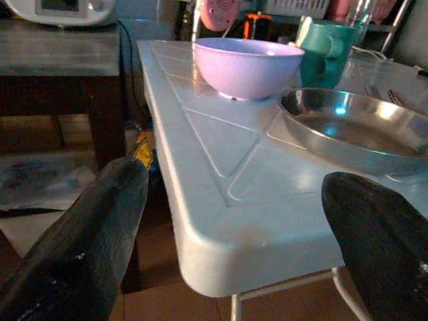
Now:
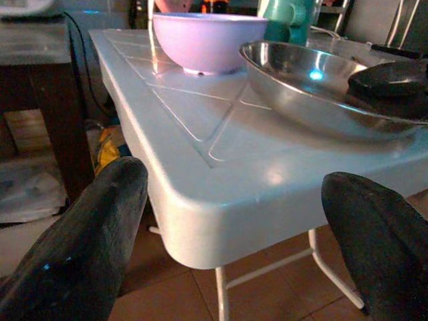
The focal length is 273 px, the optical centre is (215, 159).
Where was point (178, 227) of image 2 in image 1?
[192, 258]
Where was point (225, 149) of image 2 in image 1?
[243, 188]
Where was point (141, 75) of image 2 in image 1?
[178, 96]
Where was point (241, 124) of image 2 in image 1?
[263, 160]
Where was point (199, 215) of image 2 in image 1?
[210, 252]
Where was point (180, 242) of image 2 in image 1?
[193, 271]
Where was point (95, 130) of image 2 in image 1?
[134, 130]
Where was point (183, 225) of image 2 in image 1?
[196, 257]
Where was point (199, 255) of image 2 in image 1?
[208, 285]
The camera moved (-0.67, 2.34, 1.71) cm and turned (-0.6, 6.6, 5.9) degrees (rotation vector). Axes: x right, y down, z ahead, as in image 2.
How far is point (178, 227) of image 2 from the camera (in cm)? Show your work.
Same point in image 1: (192, 258)
Lens distortion: small
Without the rotation = (192, 258) rotated by (0.6, -6.6, -5.9) degrees = (170, 260)
Parallax in y = 260 − 227 = 33 px
Pixels from centre = 260 − 159 = 101 px
Depth = (focal length × move down − pixels from centre × move ahead) ÷ parallax = (273 × 2.34 − 101 × 1.71) ÷ 33 = (638.82 − 172.71) ÷ 33 = 466.11 ÷ 33 = 14.1 cm
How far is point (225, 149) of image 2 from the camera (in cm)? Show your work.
Same point in image 1: (243, 188)
Lens distortion: small
Without the rotation = (243, 188) rotated by (0.6, -6.6, -5.9) degrees = (214, 184)
Parallax in y = 184 − 149 = 35 px
Pixels from centre = 184 − 159 = 25 px
Depth = (focal length × move down − pixels from centre × move ahead) ÷ parallax = (273 × 2.34 − 25 × 1.71) ÷ 35 = (638.82 − 42.75) ÷ 35 = 596.07 ÷ 35 = 17.0 cm
